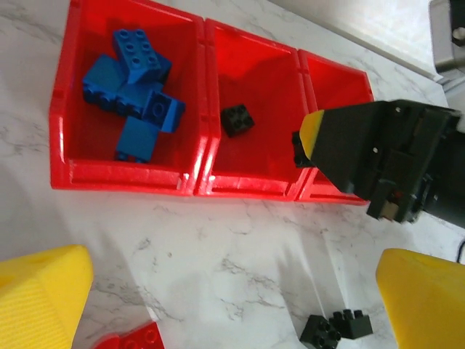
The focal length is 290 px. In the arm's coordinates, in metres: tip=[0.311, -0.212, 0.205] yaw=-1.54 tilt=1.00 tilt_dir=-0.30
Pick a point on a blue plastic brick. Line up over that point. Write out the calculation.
Blue plastic brick: at (138, 139)
Spot straight below the gripper: (137, 281)
Gap right in the image ≈ -0.021 m
Gap up in the image ≈ 0.122 m
Image right, in the arm's axes = (cos(yaw), sin(yaw)) = (cos(-1.54), sin(-1.54)) = (0.031, -1.000)
Image up, in the arm's axes = (-sin(yaw), cos(yaw)) = (1.000, 0.031)
Move = gap right · image right + gap up · image up = -0.021 · (0.031, -1.000) + 0.122 · (1.000, 0.031) = (0.121, 0.025) m
Target = tip + move = (0.311, -0.212) + (0.121, 0.025) = (0.432, -0.187) m
Length of the move = √(0.121² + 0.025²) = 0.124 m
Already lined up (within 0.02 m)? 0.124 ≥ 0.02, so no
